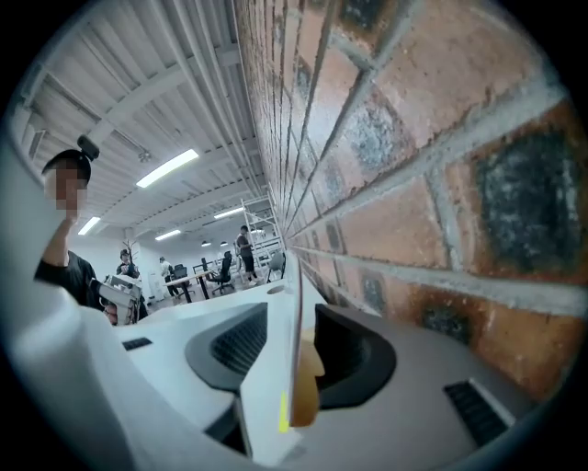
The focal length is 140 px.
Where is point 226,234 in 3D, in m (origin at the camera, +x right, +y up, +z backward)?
(-2.126, 0.020, -4.096)

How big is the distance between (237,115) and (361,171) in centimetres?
235.7

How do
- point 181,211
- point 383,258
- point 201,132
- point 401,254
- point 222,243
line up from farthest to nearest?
point 222,243 > point 181,211 > point 201,132 > point 383,258 > point 401,254

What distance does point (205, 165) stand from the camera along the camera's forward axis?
6.997ft

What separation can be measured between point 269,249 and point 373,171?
3022 mm

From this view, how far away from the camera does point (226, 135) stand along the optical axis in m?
1.63

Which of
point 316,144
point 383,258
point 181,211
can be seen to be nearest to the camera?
point 383,258

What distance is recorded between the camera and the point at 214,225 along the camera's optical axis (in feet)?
13.10

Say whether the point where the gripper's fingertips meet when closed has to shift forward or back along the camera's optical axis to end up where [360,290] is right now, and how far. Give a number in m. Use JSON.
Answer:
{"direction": "forward", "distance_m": 0.043}

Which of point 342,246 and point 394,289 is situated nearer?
point 394,289

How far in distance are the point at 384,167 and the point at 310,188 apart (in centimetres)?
16.3

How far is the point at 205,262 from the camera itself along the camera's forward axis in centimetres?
403.6

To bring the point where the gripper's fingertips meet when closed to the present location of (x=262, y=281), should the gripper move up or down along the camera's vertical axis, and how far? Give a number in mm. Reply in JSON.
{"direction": "down", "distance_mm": 1135}

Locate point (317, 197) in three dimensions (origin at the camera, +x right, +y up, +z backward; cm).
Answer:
(3.7, 5.9, -21.1)

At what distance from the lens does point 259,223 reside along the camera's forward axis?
2.77 meters

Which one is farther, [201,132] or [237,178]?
[237,178]

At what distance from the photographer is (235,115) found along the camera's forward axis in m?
1.52

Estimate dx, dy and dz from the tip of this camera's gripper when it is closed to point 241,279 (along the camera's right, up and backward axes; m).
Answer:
(-1.571, -1.275, -3.770)

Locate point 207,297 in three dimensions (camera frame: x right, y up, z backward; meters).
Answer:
(-1.704, -1.233, -2.317)

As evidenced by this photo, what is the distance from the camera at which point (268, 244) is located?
301.0 centimetres

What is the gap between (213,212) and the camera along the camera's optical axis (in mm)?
3852

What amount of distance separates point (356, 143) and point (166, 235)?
546.0cm

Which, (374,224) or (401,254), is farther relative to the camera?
(374,224)

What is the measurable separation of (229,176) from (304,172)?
3.55 m

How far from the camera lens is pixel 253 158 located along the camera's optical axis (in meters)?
2.50

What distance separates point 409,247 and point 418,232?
0.01 m

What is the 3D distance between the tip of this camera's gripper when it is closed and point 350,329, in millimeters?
60
